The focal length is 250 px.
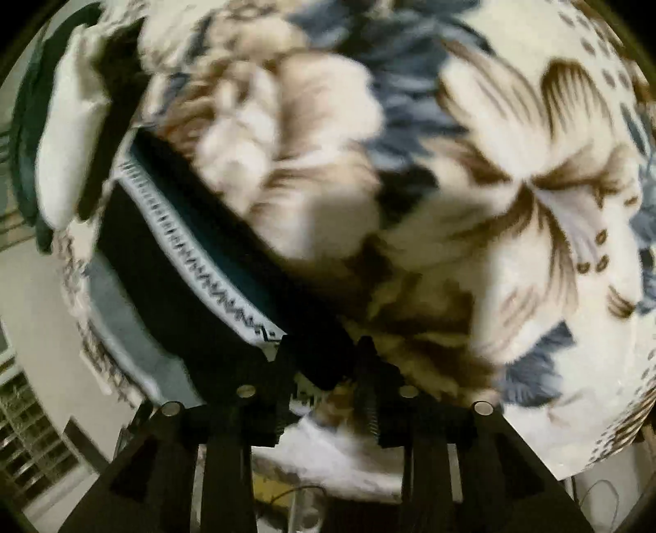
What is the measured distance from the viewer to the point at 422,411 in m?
0.059

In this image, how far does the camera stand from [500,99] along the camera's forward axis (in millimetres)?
63

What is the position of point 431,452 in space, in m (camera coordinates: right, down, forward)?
(0.025, 0.041, 0.044)

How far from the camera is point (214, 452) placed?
4.6 cm

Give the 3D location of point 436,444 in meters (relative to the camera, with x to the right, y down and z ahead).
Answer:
(0.027, 0.040, 0.046)

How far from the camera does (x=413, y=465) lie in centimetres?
4.2

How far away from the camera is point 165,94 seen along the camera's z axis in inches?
5.00

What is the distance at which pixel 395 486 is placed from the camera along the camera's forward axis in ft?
0.613

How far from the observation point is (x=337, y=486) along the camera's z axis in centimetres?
23.0

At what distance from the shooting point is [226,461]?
0.043 meters

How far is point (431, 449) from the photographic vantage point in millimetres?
45
